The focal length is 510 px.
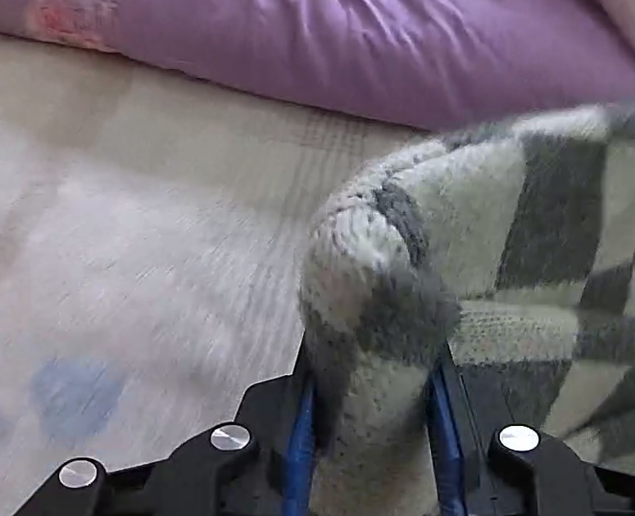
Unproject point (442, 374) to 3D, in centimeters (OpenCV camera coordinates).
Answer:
(2.6, 2.5, 10.4)

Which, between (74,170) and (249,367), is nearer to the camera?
(249,367)

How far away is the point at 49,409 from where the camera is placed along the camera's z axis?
0.209 metres

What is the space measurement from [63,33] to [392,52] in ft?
0.886

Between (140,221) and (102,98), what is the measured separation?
0.377ft

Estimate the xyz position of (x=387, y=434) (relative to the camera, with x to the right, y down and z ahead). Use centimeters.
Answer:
(1.5, 4.0, 10.8)

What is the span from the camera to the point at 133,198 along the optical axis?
0.907 ft

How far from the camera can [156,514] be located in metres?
0.063

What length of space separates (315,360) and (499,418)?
42mm

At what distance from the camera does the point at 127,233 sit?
0.264 meters

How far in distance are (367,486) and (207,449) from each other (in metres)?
0.048

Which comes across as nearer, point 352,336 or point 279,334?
point 352,336

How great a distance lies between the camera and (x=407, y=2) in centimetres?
31.9

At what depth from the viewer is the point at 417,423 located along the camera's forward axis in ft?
0.355

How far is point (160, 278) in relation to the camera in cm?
25.3

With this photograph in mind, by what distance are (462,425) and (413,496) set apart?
4.0 cm

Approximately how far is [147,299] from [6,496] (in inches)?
4.99

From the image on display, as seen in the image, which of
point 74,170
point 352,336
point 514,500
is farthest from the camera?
point 74,170

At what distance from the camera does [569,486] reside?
63 mm

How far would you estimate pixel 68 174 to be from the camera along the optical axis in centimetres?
28.0

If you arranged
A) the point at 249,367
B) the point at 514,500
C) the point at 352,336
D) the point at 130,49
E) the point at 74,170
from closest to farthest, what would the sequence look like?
the point at 514,500 < the point at 352,336 < the point at 249,367 < the point at 74,170 < the point at 130,49

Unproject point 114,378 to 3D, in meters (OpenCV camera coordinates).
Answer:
(-0.097, 0.058, 0.222)

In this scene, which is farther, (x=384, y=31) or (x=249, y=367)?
(x=384, y=31)
